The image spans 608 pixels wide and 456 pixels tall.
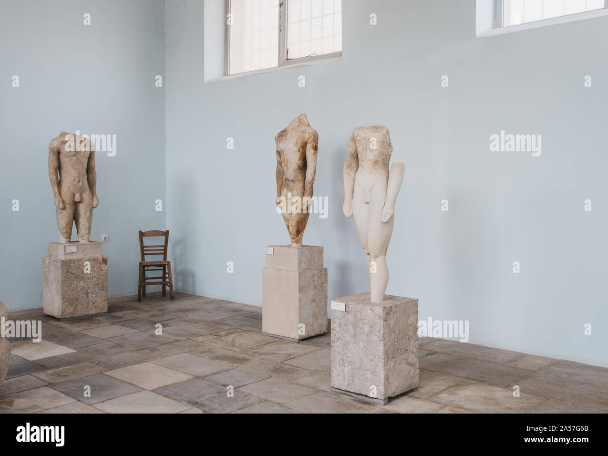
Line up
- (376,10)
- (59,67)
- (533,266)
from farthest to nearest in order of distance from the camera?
(59,67) > (376,10) > (533,266)

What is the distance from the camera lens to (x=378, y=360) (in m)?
3.36

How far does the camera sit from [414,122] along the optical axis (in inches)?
205

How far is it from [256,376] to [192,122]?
4435 mm

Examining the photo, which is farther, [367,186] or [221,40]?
[221,40]

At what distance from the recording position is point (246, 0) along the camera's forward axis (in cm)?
719

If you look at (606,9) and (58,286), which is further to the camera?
(58,286)

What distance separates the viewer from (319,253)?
5.20m

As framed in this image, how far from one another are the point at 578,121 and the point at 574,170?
39cm

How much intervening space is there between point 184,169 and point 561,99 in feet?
16.1

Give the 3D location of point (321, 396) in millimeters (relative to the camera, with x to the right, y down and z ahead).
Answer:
(114, 1090, 3479)

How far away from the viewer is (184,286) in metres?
7.57

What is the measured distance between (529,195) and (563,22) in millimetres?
1416

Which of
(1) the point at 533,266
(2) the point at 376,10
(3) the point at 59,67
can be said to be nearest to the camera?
(1) the point at 533,266

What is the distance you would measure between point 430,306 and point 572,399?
182 centimetres

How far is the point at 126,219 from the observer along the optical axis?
7.27 m

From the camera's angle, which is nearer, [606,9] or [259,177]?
[606,9]

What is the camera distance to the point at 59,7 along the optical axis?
6495 mm

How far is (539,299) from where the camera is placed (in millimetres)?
4502

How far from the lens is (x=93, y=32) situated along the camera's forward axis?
6851mm

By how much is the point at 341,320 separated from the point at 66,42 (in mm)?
5235

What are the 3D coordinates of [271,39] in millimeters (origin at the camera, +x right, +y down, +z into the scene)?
(-417, -2386, 6823)

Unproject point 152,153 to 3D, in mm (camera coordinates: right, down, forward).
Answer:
(-2133, -1050, 7560)
